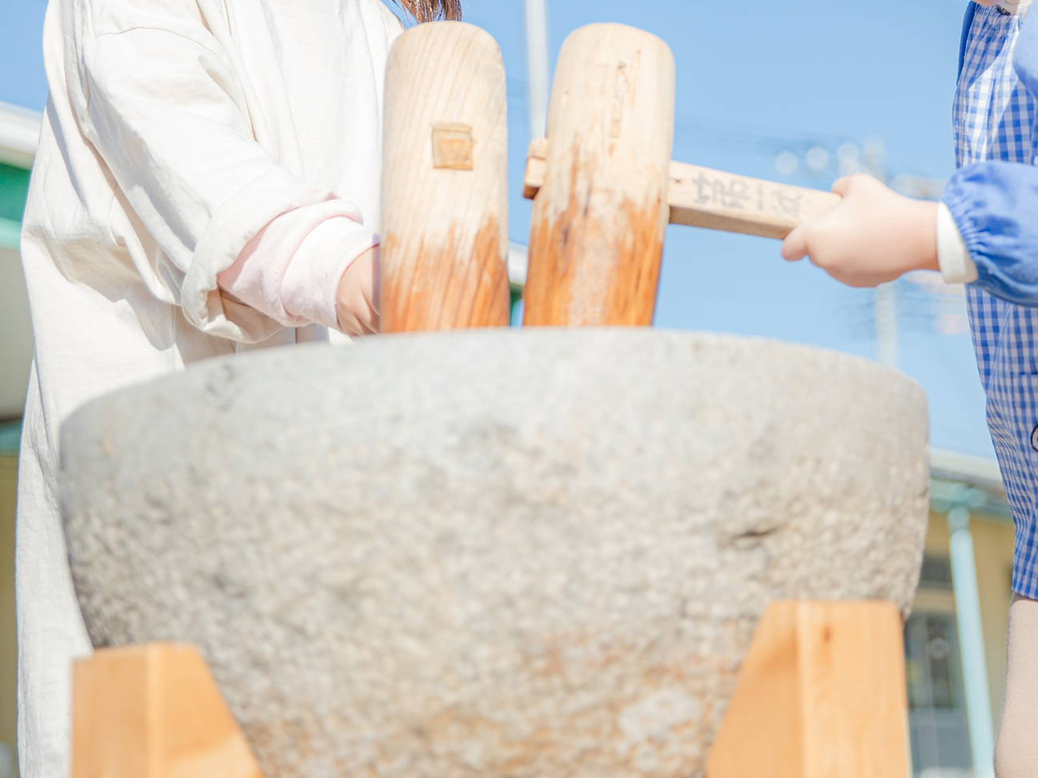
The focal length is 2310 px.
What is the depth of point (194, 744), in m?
1.462
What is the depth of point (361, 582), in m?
1.471
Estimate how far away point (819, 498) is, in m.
1.547
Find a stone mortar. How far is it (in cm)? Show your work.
Position in the image: (491, 580)
Edges: (88, 624), (920, 528)
Span in the image = sqrt((920 - 88)**2 + (624 - 528)**2) = 838 px
Physical span ~ 54.0 cm
Distance from the camera = focal length * physical span / span in the image = 2310 * 54.0 / 838 = 148.9 cm
